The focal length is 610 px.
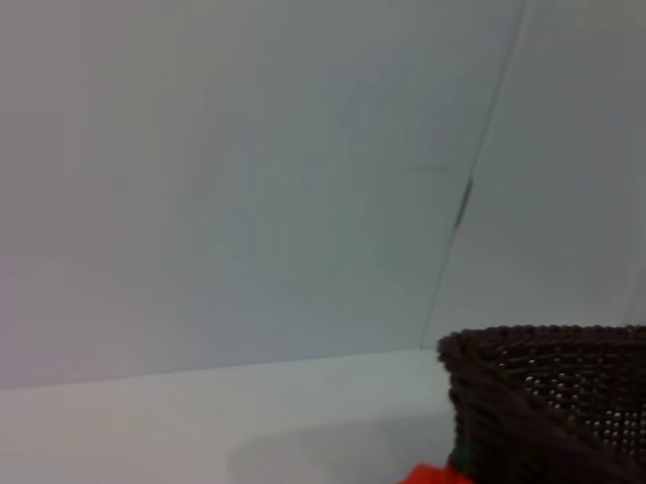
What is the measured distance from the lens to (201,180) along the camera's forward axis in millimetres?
457

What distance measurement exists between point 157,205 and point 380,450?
0.840 feet

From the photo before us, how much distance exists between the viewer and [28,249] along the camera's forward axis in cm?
43.1

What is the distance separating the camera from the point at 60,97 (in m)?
0.396

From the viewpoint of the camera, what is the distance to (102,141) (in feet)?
1.371

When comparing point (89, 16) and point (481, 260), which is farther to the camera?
point (481, 260)

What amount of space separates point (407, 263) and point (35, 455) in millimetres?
336

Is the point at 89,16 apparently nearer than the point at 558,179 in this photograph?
Yes

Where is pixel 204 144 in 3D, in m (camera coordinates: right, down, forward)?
(-0.081, -0.073, 0.446)

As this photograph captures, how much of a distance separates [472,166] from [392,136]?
0.091m

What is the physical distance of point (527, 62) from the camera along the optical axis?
0.520 metres

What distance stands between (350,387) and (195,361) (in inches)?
5.51

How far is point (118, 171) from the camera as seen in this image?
0.431 metres

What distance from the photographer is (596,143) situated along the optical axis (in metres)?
0.587

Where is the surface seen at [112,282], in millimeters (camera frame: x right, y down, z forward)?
(-153, 29, 466)

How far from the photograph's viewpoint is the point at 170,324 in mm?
501

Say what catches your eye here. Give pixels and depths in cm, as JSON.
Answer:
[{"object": "pale wall", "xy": [252, 172], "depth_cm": 47.0}]
